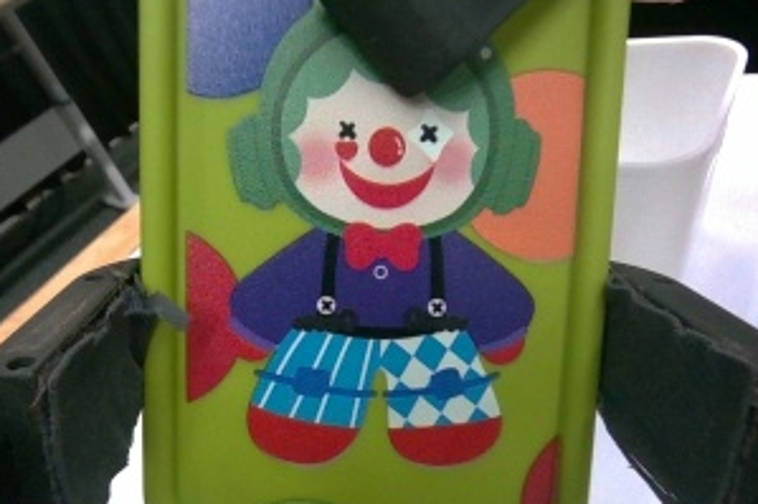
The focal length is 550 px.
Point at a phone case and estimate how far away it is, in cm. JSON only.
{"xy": [379, 221], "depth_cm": 9.1}
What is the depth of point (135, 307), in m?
0.084
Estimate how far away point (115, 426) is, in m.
0.077
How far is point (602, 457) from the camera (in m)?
0.219
